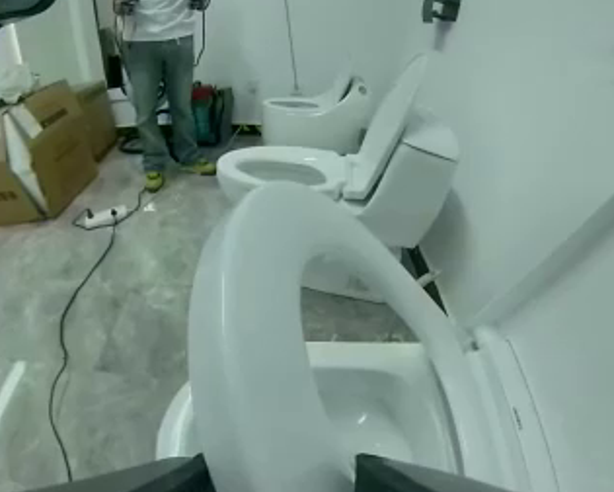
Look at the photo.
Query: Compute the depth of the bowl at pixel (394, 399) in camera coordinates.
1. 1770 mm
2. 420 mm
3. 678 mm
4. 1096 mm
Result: 2.
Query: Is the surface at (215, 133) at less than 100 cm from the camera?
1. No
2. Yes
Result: 1.
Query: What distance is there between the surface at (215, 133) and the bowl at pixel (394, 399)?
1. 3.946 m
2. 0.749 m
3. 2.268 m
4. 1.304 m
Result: 3.
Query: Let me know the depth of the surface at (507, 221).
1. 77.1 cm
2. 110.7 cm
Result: 1.
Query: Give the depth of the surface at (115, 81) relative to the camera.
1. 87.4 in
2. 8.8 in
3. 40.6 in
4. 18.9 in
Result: 1.
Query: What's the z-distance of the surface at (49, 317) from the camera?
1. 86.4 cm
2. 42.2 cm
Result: 1.
